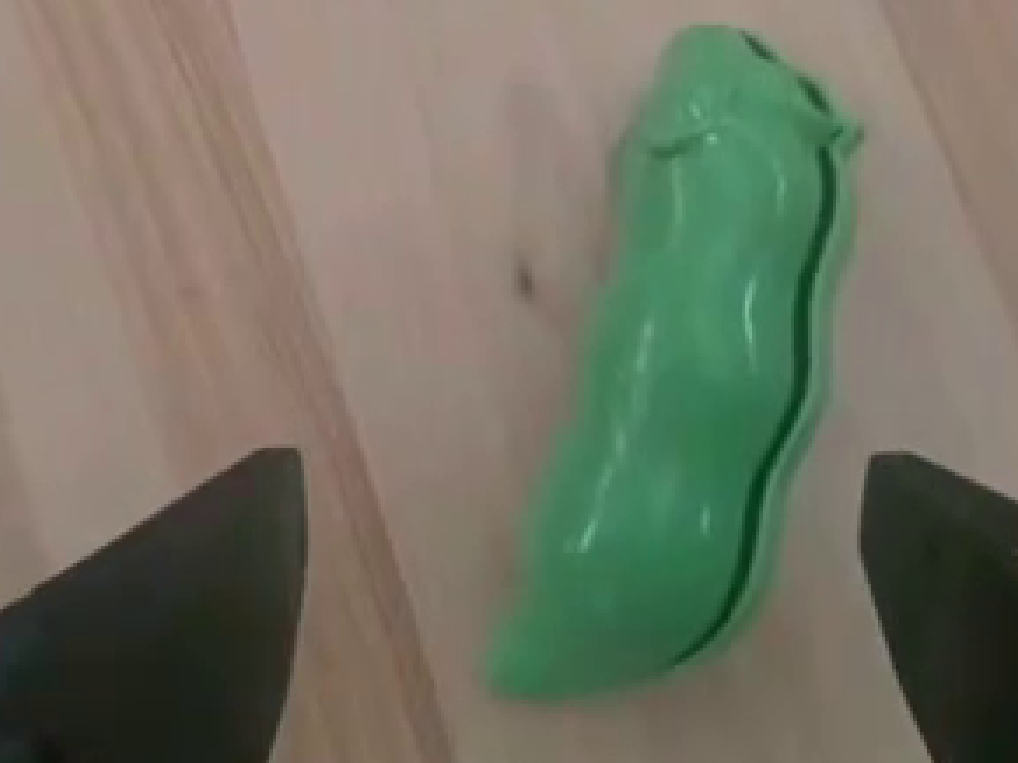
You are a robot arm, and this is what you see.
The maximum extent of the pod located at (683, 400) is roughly 8 cm.
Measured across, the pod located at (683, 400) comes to 3 cm.
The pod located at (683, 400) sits 13 cm from the camera.
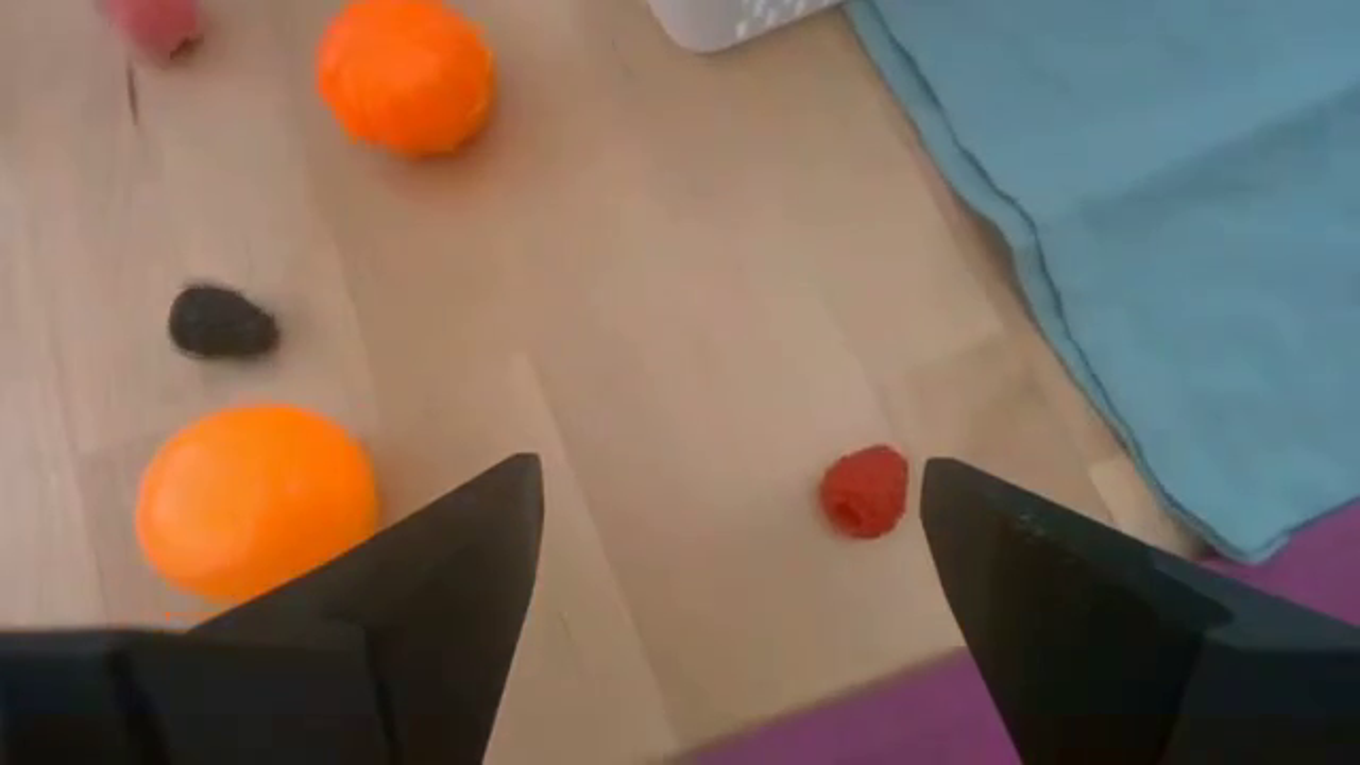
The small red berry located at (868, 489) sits 19 cm from the camera.
